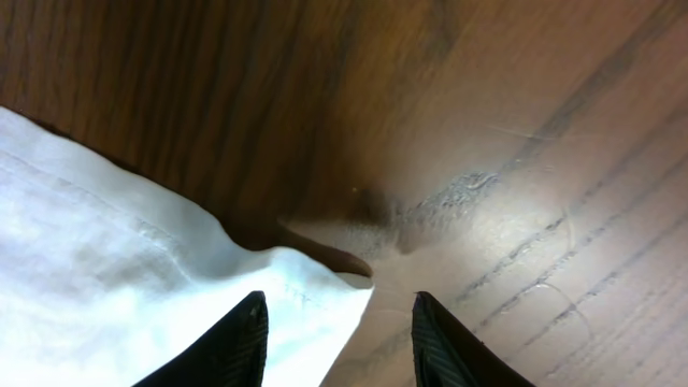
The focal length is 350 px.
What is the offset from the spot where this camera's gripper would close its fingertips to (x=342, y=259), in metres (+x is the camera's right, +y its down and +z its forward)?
(0.001, -0.013, 0.021)

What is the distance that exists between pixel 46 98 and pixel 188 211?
0.174 feet

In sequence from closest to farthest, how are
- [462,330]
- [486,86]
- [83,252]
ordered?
[462,330]
[486,86]
[83,252]

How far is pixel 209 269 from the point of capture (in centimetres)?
11.8

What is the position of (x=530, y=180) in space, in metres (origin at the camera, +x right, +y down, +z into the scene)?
(0.056, -0.004, 0.102)

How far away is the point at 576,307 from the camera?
11.5 cm

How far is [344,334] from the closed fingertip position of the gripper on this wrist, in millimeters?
33

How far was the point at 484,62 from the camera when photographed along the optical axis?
0.092 m

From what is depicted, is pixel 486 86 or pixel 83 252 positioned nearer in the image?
pixel 486 86

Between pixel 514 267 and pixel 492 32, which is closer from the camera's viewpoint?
pixel 492 32

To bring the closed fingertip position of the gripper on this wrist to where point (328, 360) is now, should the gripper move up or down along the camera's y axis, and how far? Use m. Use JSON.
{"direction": "down", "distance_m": 0.027}

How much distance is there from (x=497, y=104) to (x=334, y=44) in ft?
0.156

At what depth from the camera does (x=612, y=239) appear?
4.20 inches

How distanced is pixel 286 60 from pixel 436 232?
0.068 metres

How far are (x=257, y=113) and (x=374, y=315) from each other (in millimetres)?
78

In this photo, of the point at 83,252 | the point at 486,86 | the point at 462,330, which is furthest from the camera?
the point at 83,252

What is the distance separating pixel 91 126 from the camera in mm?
106

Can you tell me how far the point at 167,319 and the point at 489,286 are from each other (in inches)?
4.52

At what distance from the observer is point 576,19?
88mm

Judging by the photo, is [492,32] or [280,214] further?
[280,214]

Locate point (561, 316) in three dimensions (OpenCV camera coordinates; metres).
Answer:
(0.075, 0.042, 0.117)

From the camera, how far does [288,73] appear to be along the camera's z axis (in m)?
0.097

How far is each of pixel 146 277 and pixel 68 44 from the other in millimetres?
76

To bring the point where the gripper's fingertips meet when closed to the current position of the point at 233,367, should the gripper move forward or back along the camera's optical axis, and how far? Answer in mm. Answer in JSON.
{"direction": "back", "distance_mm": 27}

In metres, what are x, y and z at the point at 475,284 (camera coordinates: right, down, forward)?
(0.045, 0.031, 0.115)

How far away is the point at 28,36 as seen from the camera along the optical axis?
9.8 centimetres

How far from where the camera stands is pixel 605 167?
99mm
